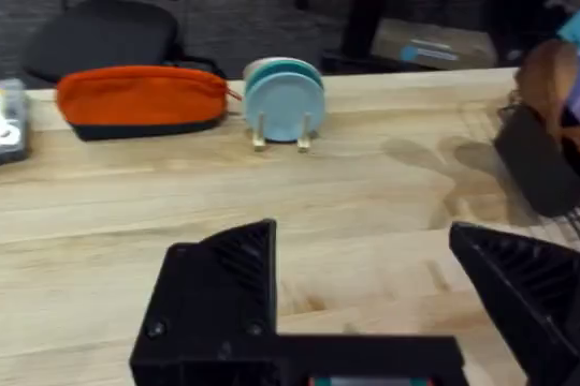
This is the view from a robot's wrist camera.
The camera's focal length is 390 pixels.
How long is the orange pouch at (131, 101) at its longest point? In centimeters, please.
My estimate is 23.4 cm.
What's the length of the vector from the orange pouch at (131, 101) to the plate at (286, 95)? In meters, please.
The distance is about 0.218 m.
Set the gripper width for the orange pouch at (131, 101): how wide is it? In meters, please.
Best guess: 0.104 m.
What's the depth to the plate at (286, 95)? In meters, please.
I'd say 0.539 m.
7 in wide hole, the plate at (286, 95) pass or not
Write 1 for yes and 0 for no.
1
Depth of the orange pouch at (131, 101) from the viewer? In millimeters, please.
That's 551 mm.
